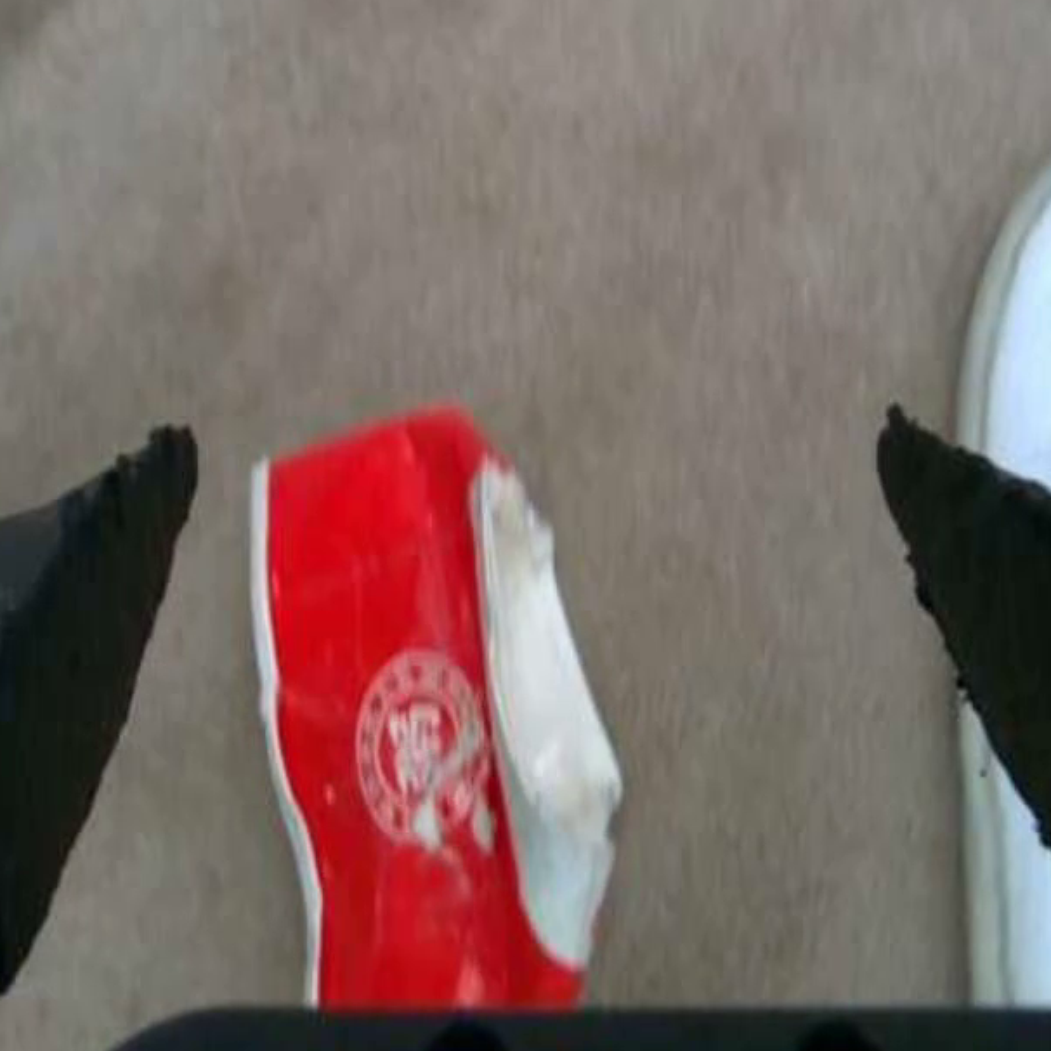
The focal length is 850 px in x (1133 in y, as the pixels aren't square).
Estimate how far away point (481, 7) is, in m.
0.373
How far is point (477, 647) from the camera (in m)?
0.237
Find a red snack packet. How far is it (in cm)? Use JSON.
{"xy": [448, 897], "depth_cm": 21.9}
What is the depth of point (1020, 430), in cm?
24.6
